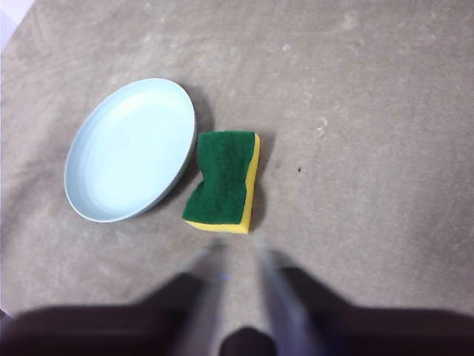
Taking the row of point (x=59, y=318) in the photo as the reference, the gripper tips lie above it.
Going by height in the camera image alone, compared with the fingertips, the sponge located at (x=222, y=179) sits higher.
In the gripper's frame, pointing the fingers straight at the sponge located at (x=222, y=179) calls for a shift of 0.6 in to the left and 1.1 in down.
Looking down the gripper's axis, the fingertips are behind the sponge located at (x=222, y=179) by 5.5 in.
